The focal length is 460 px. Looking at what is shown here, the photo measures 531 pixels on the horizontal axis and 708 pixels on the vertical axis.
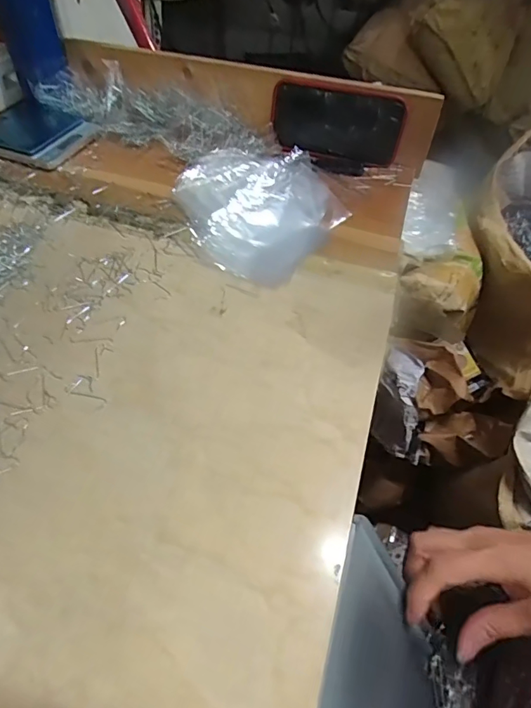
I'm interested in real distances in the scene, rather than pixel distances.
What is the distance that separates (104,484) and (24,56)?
1.760ft

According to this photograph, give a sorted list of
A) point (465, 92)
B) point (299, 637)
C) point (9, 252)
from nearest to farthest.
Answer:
1. point (299, 637)
2. point (9, 252)
3. point (465, 92)

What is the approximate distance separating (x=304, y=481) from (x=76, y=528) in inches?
5.68

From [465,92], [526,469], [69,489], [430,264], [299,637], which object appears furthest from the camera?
[465,92]

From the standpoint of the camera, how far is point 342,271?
438mm

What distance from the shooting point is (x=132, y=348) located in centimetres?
36.9

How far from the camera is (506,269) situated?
70.9cm

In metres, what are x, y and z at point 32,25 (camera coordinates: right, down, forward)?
(-0.274, -0.386, 0.503)

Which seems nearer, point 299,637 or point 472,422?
point 299,637

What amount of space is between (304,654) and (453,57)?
1.594 metres

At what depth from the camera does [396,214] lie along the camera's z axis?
504mm

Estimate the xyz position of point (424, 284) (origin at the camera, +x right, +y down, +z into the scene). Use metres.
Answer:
(0.235, -0.104, 0.678)

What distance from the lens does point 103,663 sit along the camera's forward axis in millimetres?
244

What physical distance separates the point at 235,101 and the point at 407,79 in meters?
1.282

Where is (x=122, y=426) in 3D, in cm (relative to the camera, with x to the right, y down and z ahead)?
(-10.2, 5.0, 32.5)

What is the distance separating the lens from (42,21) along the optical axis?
0.525 metres

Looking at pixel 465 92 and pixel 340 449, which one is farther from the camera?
pixel 465 92

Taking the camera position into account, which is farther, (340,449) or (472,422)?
(472,422)

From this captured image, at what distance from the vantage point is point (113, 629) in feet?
0.830

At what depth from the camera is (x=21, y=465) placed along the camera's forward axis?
1.002 feet

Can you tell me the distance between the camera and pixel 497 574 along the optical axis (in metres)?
0.308

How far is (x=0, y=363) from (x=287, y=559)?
0.256 meters
